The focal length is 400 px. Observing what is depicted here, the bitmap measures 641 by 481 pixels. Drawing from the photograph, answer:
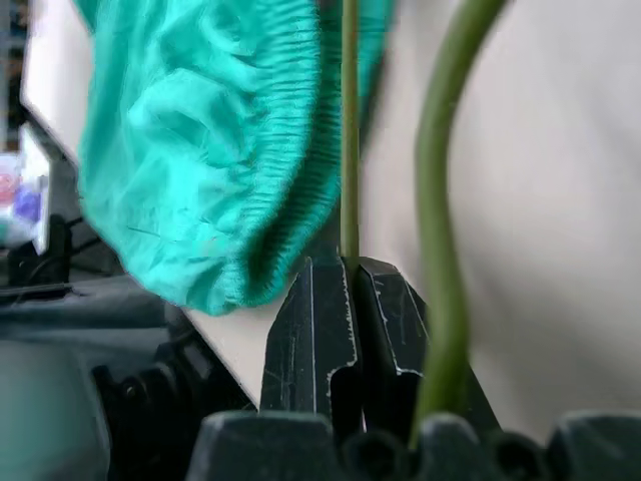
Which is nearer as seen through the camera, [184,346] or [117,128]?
[117,128]

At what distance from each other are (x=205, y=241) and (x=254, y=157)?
0.04 m

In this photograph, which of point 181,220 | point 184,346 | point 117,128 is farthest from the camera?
point 184,346

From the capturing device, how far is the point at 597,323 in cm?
7.7

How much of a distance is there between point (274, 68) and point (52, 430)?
10.49 inches

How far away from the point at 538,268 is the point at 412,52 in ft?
0.21

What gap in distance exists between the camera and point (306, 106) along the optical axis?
0.12 meters

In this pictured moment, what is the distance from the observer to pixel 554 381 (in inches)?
3.25

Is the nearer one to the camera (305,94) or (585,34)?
(585,34)

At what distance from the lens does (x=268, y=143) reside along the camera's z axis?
0.13 m

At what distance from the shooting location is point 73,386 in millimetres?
285

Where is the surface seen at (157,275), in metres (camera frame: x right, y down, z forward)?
(-0.077, 0.018, 0.191)

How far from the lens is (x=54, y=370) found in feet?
0.94

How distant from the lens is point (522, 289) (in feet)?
0.28

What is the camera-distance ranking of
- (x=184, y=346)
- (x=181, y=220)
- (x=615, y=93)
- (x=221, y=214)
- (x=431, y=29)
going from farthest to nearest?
(x=184, y=346) > (x=181, y=220) > (x=221, y=214) > (x=431, y=29) > (x=615, y=93)

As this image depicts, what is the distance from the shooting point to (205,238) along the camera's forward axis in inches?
6.35

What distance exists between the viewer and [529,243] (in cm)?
8.6

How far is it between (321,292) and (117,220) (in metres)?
0.24

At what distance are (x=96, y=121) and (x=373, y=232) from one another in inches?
10.20

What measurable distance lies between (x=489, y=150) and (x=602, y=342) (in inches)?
1.80

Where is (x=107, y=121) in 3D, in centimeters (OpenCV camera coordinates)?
(-15.2, -8.4, 28.5)

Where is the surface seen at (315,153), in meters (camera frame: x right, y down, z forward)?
(0.000, -0.027, 0.126)

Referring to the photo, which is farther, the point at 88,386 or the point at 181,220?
the point at 88,386
